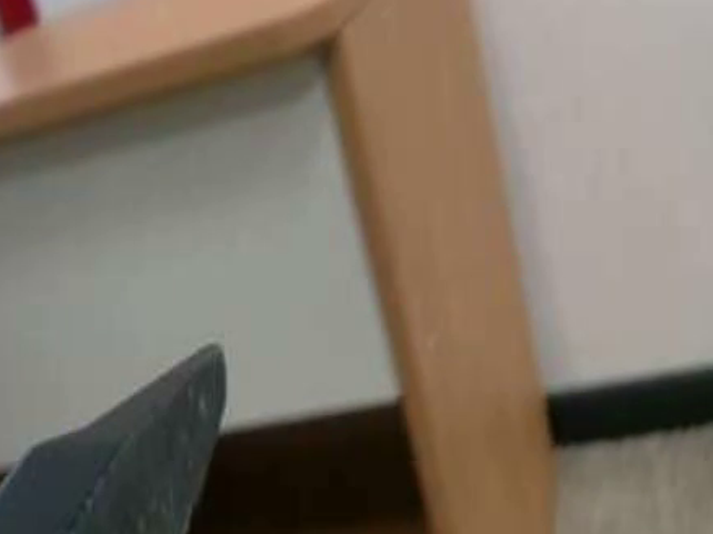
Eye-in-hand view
- the spot at pixel column 687, row 515 depth: 704 mm
- the spot at pixel column 687, row 515 to the spot at pixel column 191, row 152 straight line: 529 mm
- depth order the spot at pixel column 8, row 363 vs the spot at pixel column 240, row 525 - farther: the spot at pixel column 240, row 525
- closer: the spot at pixel column 191, row 152 or the spot at pixel column 699, row 481: the spot at pixel column 191, row 152
- distance camera to the spot at pixel column 621, row 391: 786 mm
- direct distance the spot at pixel column 65, row 256–the spot at pixel column 240, row 525: 386 mm
